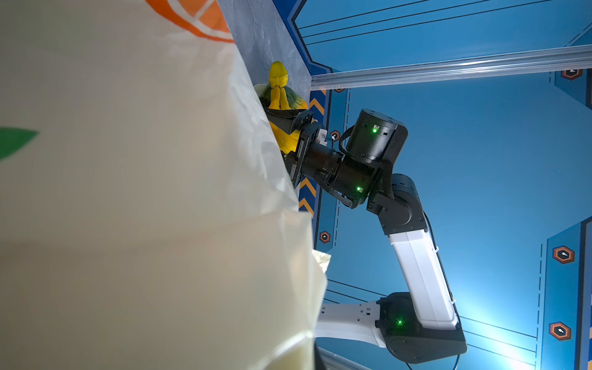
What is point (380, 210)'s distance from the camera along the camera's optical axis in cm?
29.7

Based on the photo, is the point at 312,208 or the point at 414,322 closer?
the point at 414,322

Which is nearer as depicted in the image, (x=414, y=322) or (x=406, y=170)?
(x=414, y=322)

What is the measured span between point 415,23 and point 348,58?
0.212 metres

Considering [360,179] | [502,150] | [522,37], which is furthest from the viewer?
[502,150]

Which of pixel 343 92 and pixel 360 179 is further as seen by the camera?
pixel 343 92

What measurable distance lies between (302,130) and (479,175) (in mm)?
687

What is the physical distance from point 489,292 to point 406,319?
51.1 cm

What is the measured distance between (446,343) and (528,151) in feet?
2.133

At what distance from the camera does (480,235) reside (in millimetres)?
656

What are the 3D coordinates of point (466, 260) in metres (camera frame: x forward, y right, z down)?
(0.667, 0.568, 0.237)

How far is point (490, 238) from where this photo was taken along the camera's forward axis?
64.7 cm

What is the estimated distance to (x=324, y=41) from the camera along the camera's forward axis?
0.651 metres

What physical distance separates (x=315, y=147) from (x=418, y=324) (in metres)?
0.324

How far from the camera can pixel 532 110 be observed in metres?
0.623

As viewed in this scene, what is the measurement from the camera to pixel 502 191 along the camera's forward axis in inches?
25.27

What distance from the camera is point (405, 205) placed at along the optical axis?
286 millimetres

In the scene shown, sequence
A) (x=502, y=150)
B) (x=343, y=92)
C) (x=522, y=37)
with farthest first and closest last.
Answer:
(x=343, y=92)
(x=502, y=150)
(x=522, y=37)

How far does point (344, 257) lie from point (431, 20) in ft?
2.421

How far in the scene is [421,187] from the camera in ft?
2.393

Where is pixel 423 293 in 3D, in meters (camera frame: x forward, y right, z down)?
(0.319, 0.205, 0.161)

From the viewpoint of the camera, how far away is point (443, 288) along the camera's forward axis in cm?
31.0

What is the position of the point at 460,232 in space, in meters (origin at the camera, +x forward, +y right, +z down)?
(0.677, 0.559, 0.156)
